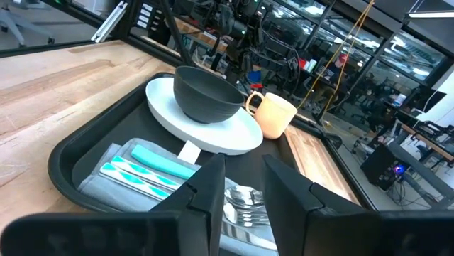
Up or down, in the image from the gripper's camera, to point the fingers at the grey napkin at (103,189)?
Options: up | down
down
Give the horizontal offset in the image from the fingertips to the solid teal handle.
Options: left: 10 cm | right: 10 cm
left: 10 cm
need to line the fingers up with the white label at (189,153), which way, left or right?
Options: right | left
left
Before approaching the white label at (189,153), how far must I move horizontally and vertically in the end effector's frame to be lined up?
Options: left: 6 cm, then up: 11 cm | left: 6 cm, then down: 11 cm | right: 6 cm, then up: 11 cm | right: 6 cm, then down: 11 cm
left: 6 cm, then down: 11 cm
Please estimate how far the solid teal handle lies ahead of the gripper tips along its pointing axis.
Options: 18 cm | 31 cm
18 cm
